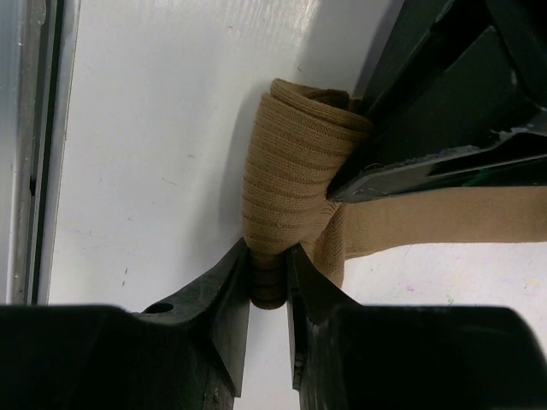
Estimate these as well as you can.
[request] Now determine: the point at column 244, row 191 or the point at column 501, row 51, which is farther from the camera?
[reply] The point at column 244, row 191, it's more distant.
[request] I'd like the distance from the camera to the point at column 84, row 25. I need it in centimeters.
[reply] Roughly 11.9cm.
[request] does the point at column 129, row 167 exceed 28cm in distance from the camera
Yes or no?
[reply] No
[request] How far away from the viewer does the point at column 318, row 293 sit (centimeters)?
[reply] Depth: 8.6cm.
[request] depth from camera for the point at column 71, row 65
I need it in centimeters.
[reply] It's roughly 12.4cm from the lens.
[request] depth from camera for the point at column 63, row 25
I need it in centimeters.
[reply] Estimated at 11.9cm.
